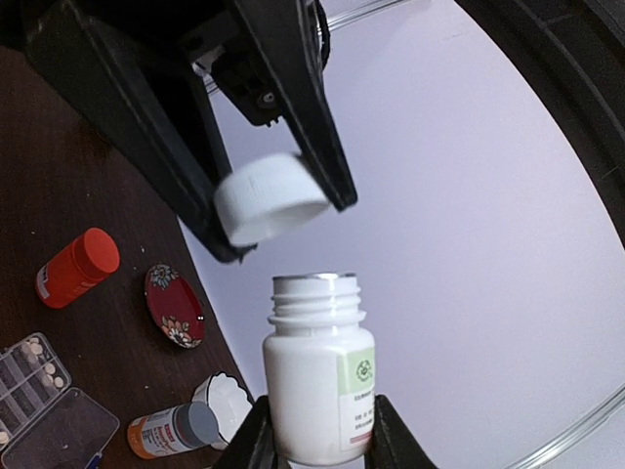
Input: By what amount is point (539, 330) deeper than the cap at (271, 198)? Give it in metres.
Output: 0.540 m
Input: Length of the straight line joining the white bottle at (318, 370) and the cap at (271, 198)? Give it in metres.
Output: 0.039 m
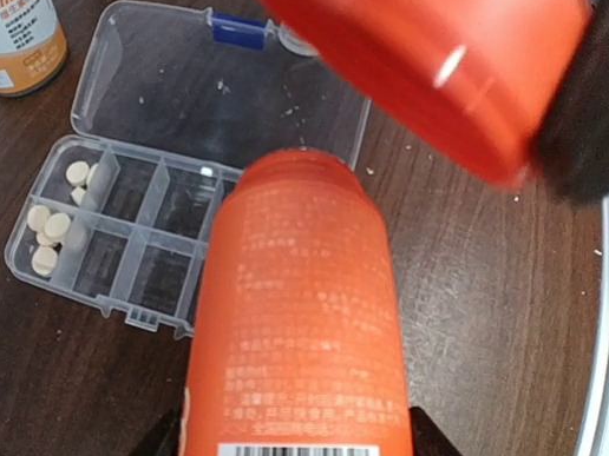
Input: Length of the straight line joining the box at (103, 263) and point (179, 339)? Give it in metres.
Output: 0.045 m
